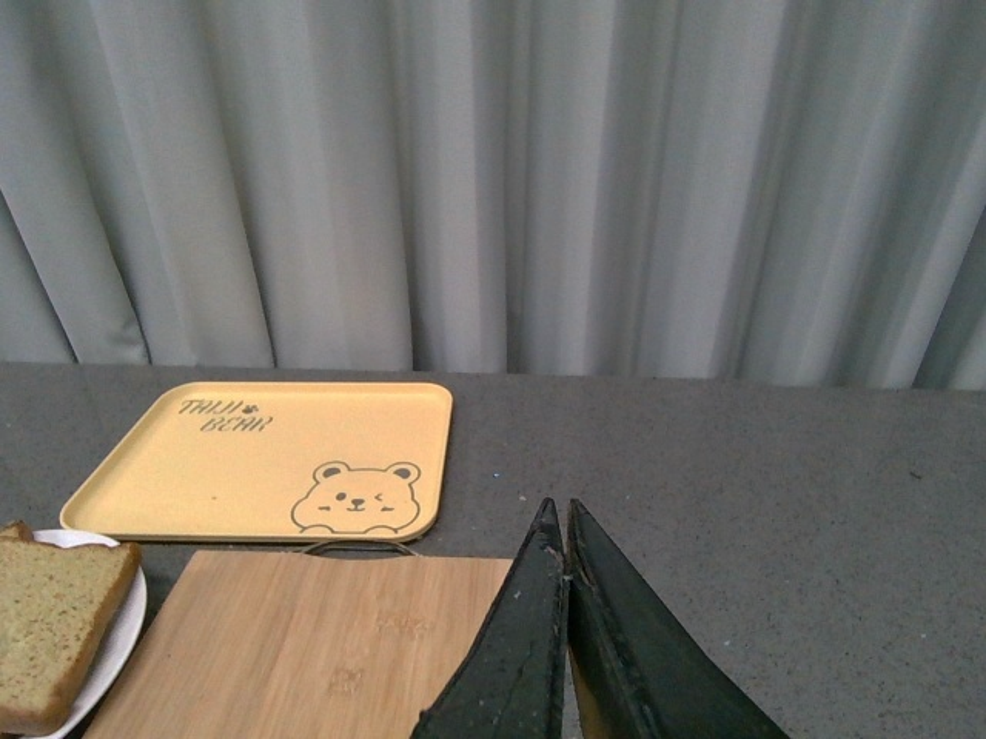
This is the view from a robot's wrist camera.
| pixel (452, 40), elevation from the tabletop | 35 cm |
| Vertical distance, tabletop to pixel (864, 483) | 0 cm |
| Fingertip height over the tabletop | 28 cm |
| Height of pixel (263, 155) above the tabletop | 24 cm |
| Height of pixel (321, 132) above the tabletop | 27 cm |
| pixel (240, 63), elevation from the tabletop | 33 cm |
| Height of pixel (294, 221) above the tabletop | 18 cm |
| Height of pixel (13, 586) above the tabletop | 5 cm |
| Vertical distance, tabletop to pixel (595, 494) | 0 cm |
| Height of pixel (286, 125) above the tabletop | 28 cm |
